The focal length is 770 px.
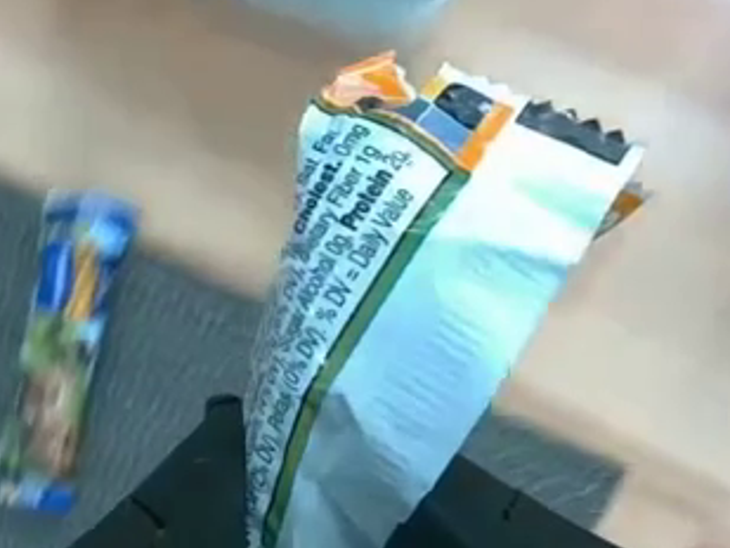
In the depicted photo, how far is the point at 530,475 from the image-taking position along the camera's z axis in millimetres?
310

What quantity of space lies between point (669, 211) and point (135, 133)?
21.0cm

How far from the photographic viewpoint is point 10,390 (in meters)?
0.316

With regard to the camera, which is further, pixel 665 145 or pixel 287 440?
pixel 665 145

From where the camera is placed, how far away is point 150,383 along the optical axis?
0.314m

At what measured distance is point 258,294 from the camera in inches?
12.31

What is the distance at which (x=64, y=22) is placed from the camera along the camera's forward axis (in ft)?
1.027

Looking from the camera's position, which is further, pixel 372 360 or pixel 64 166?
pixel 64 166

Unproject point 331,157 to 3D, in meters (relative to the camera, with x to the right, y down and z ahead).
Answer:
(-0.004, -0.013, 0.086)

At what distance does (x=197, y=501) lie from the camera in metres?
0.071

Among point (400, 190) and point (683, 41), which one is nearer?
point (400, 190)

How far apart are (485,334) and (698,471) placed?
0.265 m

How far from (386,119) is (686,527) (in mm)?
275

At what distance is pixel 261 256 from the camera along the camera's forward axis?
1.024ft

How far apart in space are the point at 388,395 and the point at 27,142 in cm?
28.7

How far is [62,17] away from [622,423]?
27.9 centimetres

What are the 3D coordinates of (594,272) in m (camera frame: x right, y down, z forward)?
(0.085, 0.000, 0.308)

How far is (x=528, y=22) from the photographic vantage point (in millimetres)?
307

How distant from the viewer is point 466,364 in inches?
3.06

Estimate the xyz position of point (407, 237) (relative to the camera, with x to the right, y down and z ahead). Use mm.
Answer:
(4, -4, 79)

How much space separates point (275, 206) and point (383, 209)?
23.5 centimetres
